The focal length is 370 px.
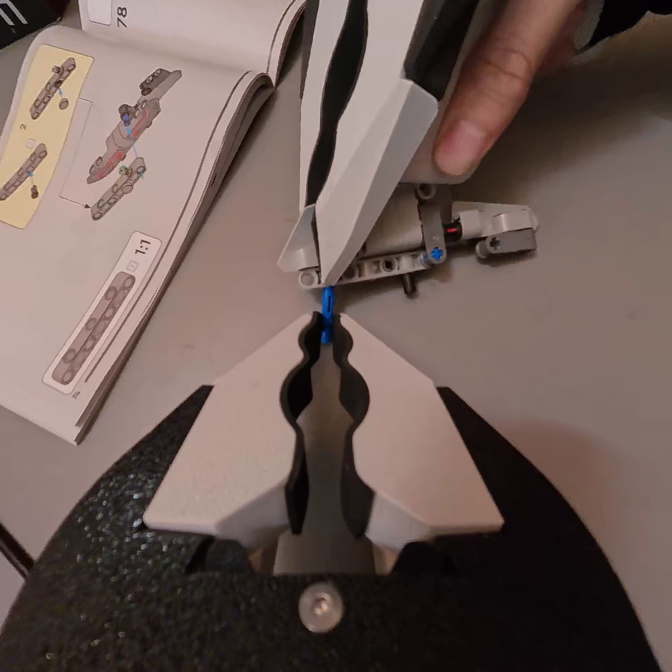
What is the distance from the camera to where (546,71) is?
0.506 feet

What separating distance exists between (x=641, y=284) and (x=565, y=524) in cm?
12.7

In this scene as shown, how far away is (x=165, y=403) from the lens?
0.15m

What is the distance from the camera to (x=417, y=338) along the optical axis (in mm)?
151

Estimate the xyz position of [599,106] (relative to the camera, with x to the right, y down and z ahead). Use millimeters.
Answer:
(118, -103, 175)

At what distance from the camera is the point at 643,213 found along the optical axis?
0.16 metres

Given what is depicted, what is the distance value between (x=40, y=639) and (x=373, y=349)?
91 mm

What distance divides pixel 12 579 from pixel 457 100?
0.23 metres

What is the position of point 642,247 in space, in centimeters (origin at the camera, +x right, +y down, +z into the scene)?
(12.3, -3.5, 15.4)

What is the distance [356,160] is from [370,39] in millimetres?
32

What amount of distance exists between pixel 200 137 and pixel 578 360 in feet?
0.62

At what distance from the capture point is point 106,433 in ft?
0.49

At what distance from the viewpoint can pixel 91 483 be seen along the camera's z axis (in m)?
0.14

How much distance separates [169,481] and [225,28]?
0.747ft

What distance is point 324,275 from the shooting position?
0.445ft

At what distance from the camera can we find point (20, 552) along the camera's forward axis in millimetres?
137

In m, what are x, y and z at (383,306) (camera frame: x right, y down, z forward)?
(0.020, -0.012, 0.156)

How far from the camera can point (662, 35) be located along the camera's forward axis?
0.18 m
